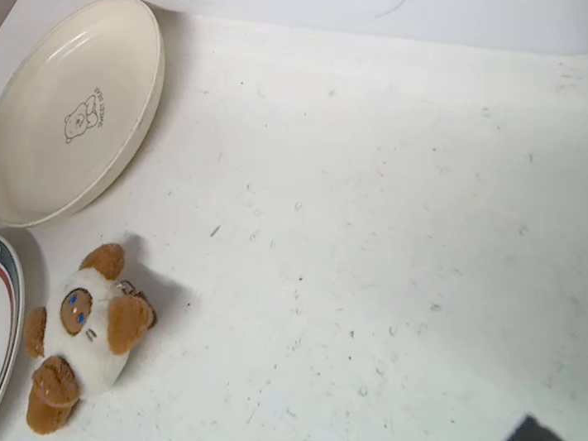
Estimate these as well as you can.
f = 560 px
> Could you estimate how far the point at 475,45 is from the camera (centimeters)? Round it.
About 29 cm.
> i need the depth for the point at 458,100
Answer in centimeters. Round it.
30 cm, roughly.
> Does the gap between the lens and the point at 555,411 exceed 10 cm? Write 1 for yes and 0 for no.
1
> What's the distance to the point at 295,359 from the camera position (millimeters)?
Somewhere near 289 mm.
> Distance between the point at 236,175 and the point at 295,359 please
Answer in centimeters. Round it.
11 cm or so.
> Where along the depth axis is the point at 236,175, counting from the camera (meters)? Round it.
I'd estimate 0.35 m.
